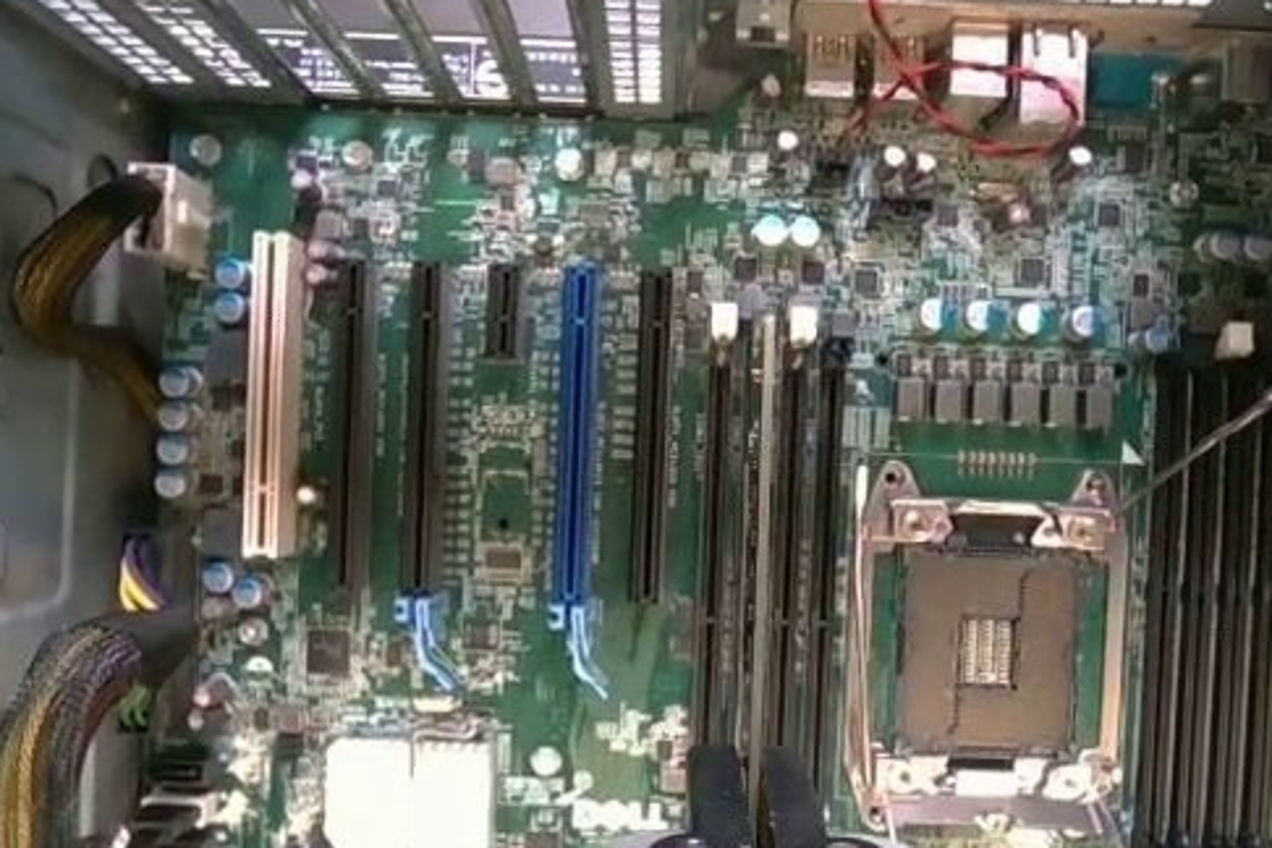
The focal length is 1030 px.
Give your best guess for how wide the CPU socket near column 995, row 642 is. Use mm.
Maybe 77 mm.
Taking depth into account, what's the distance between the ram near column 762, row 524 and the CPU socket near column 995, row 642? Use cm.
I get 7.3 cm.
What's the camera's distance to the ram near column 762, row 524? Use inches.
It's about 11.0 in away.
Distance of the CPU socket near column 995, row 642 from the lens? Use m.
Maybe 0.284 m.
